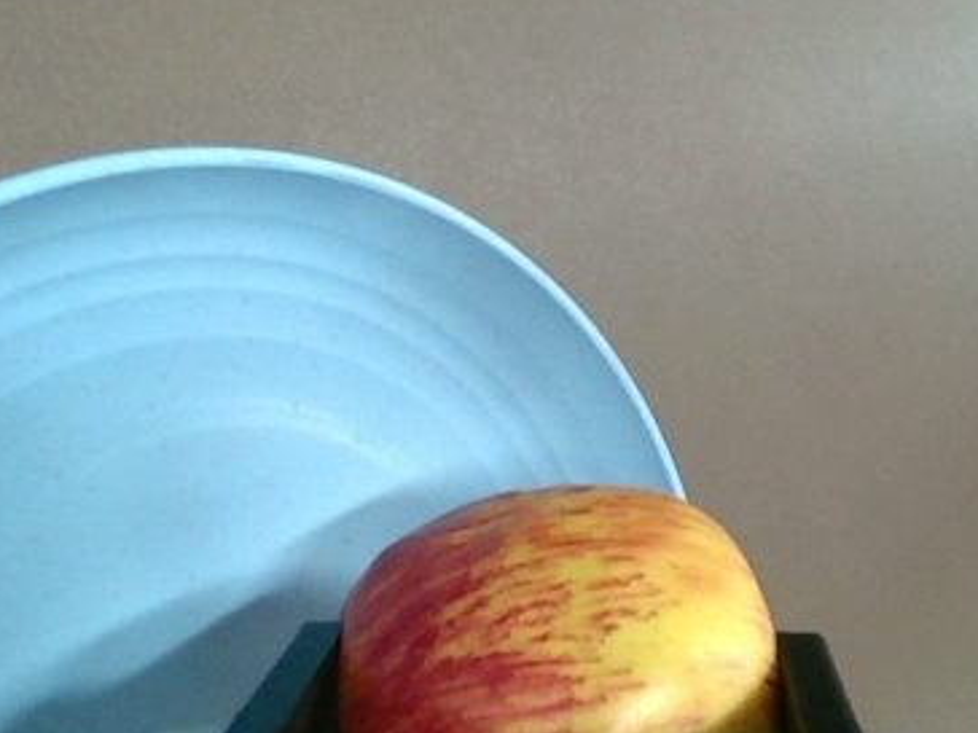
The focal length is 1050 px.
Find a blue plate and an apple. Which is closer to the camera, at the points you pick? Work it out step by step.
Blue plate: pixel (100, 420), depth ≈ 16.6 cm
Apple: pixel (560, 688), depth ≈ 12.5 cm
Depths: 12.5 < 16.6
Closer to the camera: apple
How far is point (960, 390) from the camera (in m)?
0.41
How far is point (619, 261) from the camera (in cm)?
27.0
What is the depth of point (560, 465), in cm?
22.8
